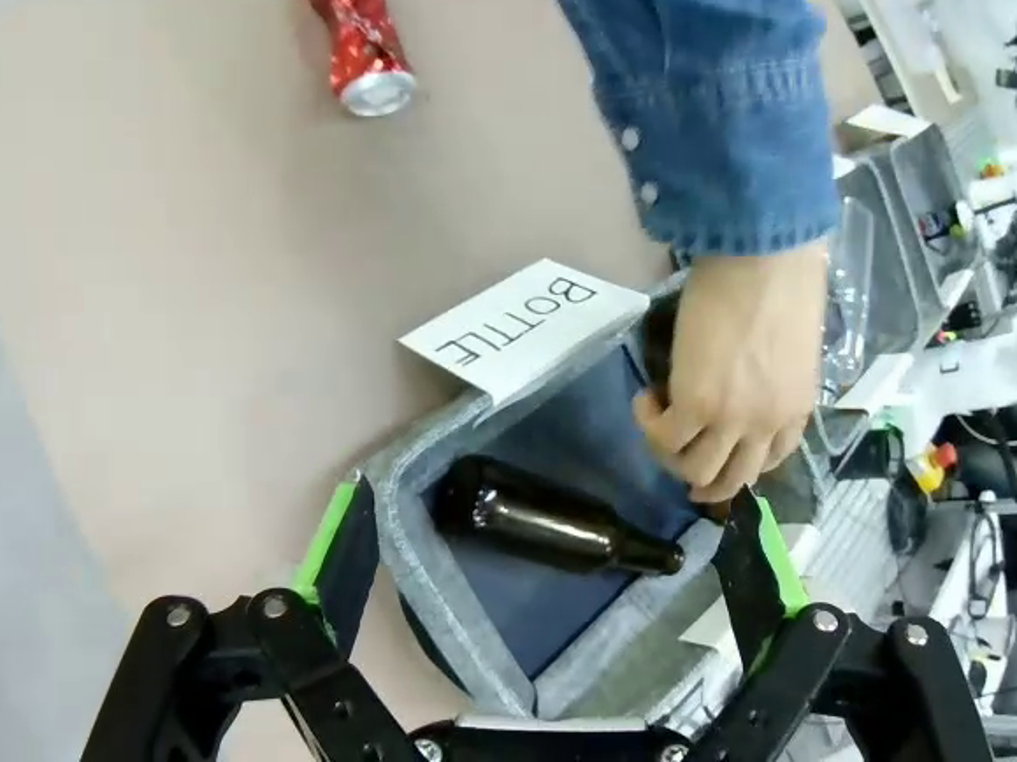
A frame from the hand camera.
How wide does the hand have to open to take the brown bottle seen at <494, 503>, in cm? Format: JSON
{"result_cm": 4.6}
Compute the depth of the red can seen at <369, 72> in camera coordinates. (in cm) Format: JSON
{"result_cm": 31.3}
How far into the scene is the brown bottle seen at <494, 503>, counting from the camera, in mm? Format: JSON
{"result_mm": 336}
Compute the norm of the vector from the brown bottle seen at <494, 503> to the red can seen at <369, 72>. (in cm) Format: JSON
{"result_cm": 24.4}
